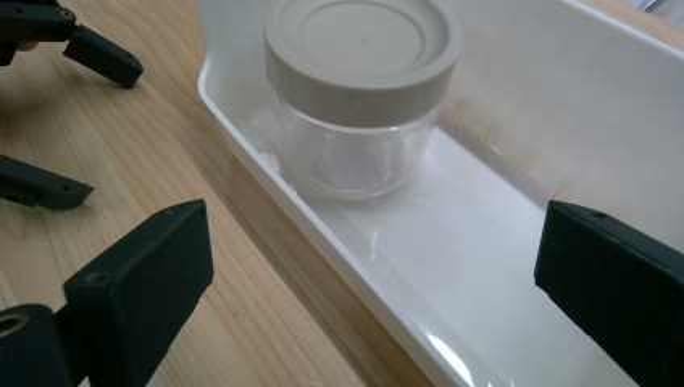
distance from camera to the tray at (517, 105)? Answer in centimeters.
19.4 cm
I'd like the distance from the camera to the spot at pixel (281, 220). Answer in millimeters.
193 mm
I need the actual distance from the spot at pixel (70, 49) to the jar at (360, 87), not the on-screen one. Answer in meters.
0.206 m
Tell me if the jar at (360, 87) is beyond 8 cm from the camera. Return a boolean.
true
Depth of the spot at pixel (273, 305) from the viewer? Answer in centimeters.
16.8 cm
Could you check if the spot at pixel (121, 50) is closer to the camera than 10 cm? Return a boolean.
false
